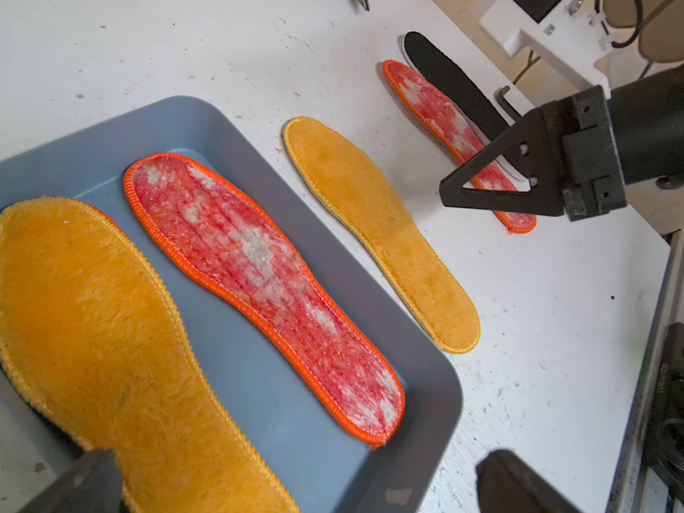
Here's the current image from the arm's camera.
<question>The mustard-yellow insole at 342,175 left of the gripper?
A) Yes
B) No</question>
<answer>B)</answer>
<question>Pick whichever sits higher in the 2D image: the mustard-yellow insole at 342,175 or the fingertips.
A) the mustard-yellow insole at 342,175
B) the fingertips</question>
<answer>A)</answer>
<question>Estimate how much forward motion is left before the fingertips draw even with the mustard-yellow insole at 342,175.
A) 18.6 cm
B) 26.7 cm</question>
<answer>B)</answer>
